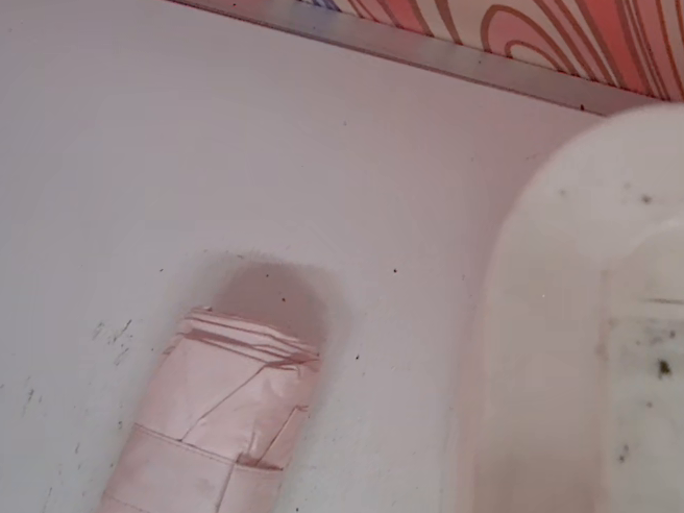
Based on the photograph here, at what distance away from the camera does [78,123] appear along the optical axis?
41.8cm

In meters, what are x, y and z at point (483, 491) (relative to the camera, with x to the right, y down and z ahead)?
(0.018, 0.027, 0.084)

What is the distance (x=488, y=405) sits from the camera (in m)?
0.087

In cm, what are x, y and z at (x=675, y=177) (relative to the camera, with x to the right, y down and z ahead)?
(4.6, -1.0, 8.9)

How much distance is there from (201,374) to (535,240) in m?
0.246

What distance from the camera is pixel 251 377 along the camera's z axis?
0.316 meters

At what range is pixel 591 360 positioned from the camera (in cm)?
8.5

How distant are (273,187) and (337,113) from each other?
0.053m

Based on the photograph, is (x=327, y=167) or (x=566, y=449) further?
(x=327, y=167)

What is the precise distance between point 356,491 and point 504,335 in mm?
267

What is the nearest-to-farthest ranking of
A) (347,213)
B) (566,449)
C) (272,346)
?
1. (566,449)
2. (272,346)
3. (347,213)

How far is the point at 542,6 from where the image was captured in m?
0.381

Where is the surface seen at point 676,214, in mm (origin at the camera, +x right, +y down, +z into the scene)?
(46, -5, 88)

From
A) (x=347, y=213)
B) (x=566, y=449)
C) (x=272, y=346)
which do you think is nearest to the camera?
(x=566, y=449)

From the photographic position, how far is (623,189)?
9.0 centimetres

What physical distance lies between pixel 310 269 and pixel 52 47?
0.613ft

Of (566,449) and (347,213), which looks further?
(347,213)

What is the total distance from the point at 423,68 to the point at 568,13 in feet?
0.302

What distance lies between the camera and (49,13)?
0.443 meters

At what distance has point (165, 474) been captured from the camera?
0.312 metres

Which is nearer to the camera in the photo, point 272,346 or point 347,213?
point 272,346

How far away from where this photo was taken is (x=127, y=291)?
1.260 feet
